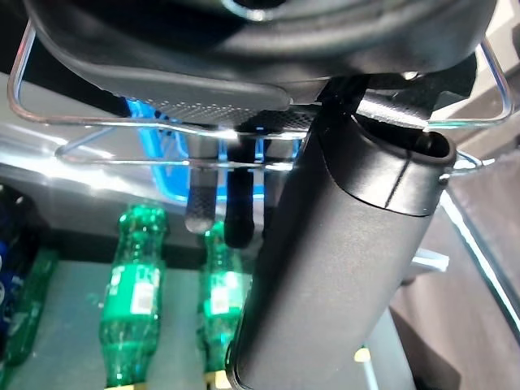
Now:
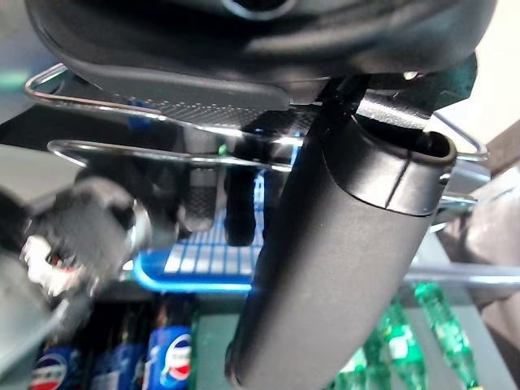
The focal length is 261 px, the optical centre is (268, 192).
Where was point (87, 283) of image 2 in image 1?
out of view
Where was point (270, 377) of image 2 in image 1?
moved
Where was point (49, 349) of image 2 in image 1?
out of view
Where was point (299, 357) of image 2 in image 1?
moved
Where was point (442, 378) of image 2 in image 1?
hidden
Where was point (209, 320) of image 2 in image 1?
[73, 272]
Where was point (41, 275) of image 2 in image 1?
out of view
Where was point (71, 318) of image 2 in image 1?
out of view
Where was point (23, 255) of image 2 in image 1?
out of view
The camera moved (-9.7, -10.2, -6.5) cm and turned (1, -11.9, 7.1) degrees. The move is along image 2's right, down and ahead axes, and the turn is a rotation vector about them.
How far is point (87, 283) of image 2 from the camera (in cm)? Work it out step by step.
Match in image 1: out of view, so can't triangulate
Depth by eye ≈ 13.3 cm
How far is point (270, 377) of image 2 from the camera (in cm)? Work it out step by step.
Match in image 1: it moved, so can't triangulate
Depth by eye ≈ 9.1 cm
